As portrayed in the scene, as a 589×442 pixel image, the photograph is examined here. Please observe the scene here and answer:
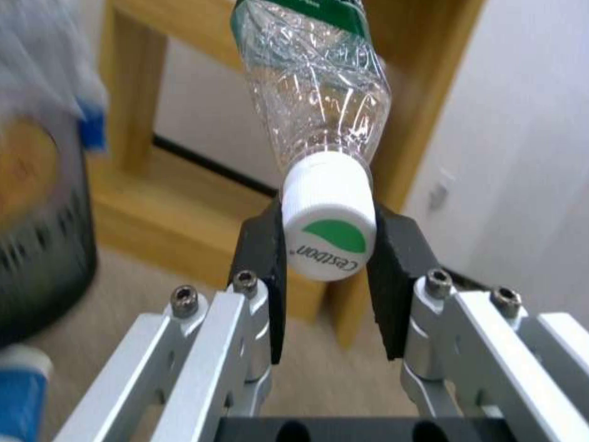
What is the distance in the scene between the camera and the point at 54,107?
33.4 centimetres

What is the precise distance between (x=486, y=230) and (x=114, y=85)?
5.372 feet

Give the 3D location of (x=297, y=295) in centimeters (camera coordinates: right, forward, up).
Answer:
(0.8, 79.6, -14.7)

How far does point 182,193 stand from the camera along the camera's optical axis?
86.0 centimetres

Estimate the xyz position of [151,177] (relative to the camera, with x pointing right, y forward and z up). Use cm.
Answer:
(-40.5, 85.8, 9.2)

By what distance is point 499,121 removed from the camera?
1371 mm

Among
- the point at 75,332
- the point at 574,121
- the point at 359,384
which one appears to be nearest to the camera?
the point at 75,332

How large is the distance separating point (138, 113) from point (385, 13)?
27.64 inches

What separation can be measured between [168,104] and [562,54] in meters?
1.696

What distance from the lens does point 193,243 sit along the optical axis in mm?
732

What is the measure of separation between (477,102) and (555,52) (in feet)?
1.151

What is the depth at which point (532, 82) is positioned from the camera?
52.26 inches

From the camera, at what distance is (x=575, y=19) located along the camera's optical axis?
1.263m

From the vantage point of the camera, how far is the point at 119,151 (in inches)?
30.25

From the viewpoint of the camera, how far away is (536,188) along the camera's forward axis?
4.838 ft

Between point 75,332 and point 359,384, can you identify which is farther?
point 359,384

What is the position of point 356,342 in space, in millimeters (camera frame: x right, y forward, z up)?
(172, 845, -255)

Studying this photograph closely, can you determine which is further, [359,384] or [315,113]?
[359,384]

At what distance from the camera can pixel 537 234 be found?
1.548 metres

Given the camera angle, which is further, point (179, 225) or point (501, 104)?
point (501, 104)

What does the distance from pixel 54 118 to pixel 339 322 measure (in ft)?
2.248

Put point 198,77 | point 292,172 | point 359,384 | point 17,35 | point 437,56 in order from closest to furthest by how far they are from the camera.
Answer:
point 292,172, point 17,35, point 437,56, point 359,384, point 198,77

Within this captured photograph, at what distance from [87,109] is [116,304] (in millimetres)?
343
